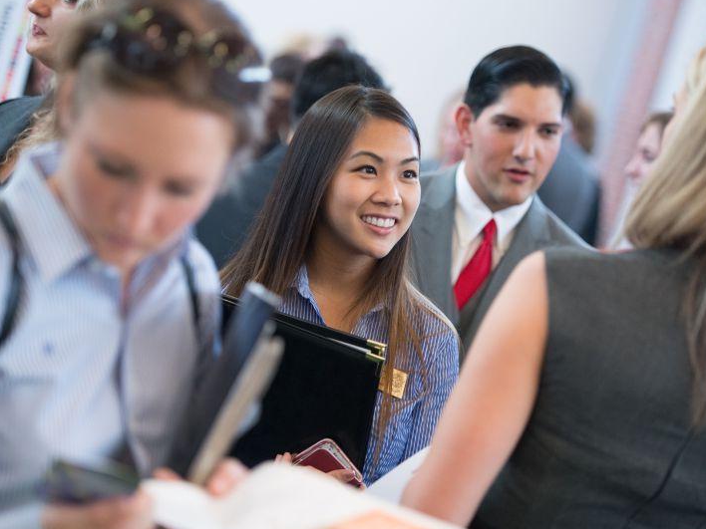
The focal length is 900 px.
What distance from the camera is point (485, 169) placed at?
3.20 meters

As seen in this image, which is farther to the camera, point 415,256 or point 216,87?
point 415,256

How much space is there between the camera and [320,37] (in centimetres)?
631

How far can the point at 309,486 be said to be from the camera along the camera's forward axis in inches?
46.3

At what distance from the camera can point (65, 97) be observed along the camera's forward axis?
3.34ft

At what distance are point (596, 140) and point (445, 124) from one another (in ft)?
8.33

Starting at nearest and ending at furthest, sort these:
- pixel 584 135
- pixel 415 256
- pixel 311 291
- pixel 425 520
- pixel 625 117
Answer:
pixel 425 520, pixel 311 291, pixel 415 256, pixel 584 135, pixel 625 117

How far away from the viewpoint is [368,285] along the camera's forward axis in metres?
2.34

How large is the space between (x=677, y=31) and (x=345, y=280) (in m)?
6.00

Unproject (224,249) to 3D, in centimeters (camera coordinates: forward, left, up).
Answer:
(326, 46, 5)

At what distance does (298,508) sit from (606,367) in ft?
1.66

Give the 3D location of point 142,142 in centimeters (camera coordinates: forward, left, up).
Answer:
(96, 22, 13)

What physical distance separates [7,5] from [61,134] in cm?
152

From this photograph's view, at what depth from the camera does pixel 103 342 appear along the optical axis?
1.04m

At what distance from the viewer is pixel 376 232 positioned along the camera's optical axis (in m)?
2.28

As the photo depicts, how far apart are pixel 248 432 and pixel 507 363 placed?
2.11 ft

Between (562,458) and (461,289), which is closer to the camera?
(562,458)

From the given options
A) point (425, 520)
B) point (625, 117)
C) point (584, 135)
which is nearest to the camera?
point (425, 520)

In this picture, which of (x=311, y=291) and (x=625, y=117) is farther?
(x=625, y=117)

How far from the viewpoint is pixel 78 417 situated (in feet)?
3.37

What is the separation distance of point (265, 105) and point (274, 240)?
1.21 metres

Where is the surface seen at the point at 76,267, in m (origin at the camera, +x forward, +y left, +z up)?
(1.02, 0.31, 0.00)

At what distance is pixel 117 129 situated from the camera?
0.96m
